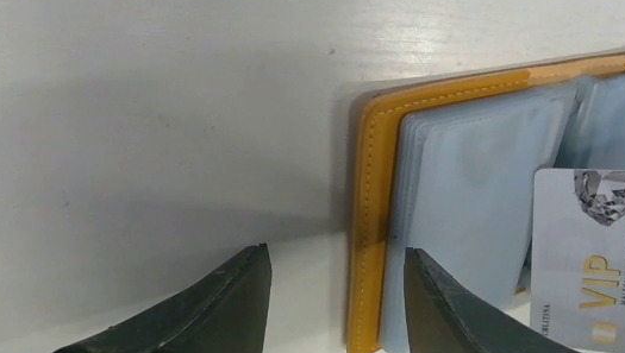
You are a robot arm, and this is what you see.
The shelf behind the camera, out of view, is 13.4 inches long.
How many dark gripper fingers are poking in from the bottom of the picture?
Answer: Two
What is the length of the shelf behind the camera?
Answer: 13.4 inches
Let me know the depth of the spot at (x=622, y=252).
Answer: 167 mm
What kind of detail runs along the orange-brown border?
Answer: A line of light stitching runs along it.
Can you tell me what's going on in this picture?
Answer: A dark two-fingered gripper is positioned over the edge of an orange-brown-trimmed item with a clear plastic-looking sleeve and a pale card, all on a light grey surface.
